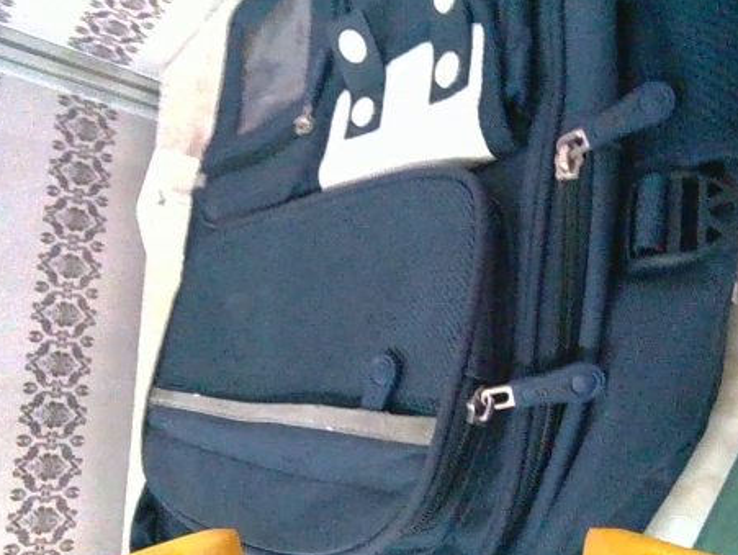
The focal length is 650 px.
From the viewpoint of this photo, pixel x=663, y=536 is 23.1 cm away.
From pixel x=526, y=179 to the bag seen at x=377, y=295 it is 7.3 cm.
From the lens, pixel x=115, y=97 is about 86.8 cm away.
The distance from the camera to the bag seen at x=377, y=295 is 25.7 cm.
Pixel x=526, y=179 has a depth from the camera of 23.0 cm.
